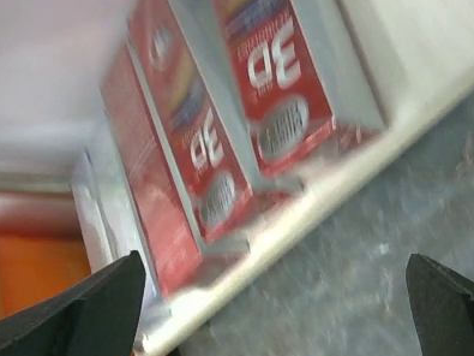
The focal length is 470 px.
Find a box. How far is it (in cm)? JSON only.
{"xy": [311, 107], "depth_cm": 21.5}
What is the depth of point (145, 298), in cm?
33.0
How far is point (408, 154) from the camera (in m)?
0.296
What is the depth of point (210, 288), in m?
0.328
